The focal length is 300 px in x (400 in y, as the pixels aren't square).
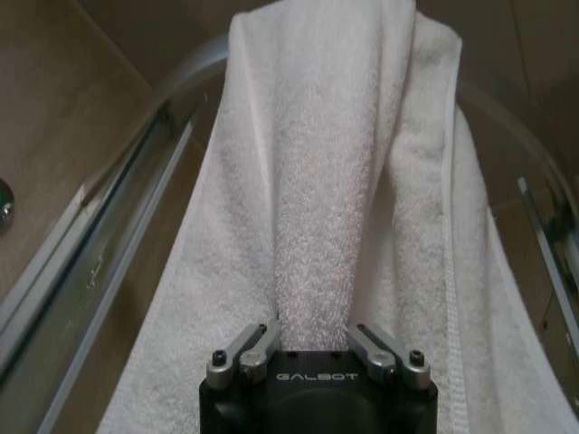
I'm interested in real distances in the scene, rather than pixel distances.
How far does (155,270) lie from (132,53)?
0.493m

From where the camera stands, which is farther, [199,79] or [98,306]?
[199,79]

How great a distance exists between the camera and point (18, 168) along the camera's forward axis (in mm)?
650

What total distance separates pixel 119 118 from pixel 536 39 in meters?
1.059

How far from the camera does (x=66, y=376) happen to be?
0.899 ft

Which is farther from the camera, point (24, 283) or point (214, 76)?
point (24, 283)

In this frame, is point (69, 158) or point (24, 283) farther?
point (69, 158)

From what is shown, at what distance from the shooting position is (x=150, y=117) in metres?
0.505

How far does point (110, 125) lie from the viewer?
830mm

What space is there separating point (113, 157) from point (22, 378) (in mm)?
413

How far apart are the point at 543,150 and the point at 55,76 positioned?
3.358ft

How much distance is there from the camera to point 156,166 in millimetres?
438

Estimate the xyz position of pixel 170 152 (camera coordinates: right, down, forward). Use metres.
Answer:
(-0.185, -0.075, 0.446)

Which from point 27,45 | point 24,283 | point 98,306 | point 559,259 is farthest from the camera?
point 27,45

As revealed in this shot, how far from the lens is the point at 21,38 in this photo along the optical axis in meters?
0.714

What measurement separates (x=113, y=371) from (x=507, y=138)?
2.800 feet

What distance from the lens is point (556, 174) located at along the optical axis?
0.402 m

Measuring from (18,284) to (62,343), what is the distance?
439 mm

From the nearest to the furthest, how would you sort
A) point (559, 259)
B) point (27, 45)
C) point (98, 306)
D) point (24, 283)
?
point (98, 306) < point (559, 259) < point (24, 283) < point (27, 45)

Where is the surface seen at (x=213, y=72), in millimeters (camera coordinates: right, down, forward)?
(-118, -163, 440)

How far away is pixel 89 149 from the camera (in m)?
0.769

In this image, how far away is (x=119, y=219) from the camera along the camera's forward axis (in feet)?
1.259

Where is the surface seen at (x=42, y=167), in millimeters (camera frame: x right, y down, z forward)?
(-584, -88, 682)
